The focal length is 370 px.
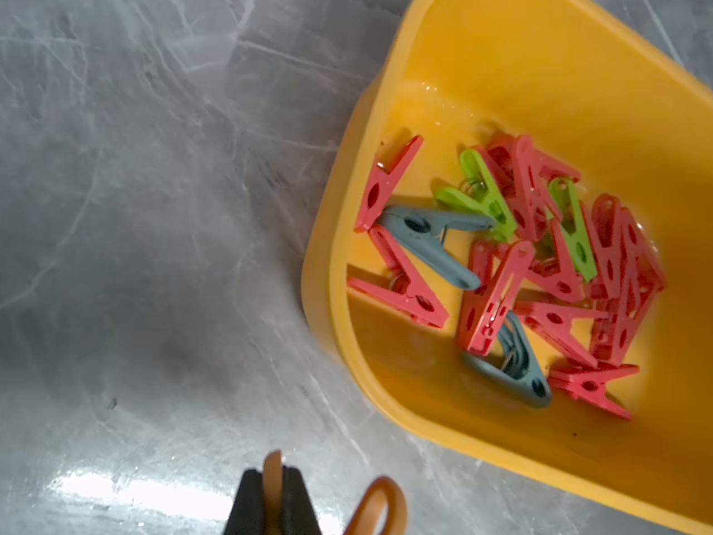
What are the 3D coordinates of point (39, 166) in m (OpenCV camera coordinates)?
(-0.128, -0.039, 0.129)

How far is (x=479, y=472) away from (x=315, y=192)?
16.6 centimetres

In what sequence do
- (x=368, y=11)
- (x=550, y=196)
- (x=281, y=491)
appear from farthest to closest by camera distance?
(x=550, y=196), (x=368, y=11), (x=281, y=491)

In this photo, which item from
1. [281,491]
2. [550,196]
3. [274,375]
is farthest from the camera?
[550,196]

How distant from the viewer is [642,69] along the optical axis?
188 mm

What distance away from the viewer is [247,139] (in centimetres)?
16.9

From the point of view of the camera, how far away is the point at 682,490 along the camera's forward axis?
20.9cm

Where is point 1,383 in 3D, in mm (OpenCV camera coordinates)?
(-137, 43, 120)

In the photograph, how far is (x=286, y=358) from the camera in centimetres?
17.3

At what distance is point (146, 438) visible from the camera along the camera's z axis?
0.470 feet

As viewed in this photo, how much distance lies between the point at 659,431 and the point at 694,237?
10.2 cm

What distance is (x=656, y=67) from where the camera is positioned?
0.605ft

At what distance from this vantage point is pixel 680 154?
225 mm

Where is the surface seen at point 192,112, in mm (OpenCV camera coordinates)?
(-74, -65, 158)

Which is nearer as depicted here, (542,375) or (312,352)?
(312,352)

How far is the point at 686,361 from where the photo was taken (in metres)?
0.251

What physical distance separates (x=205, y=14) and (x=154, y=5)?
0.022 m

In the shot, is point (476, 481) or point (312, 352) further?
point (476, 481)

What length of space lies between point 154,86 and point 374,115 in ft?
0.335

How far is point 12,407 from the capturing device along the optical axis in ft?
0.397

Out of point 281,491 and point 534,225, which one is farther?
point 534,225

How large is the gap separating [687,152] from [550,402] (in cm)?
13.4

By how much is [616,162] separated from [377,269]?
0.147m
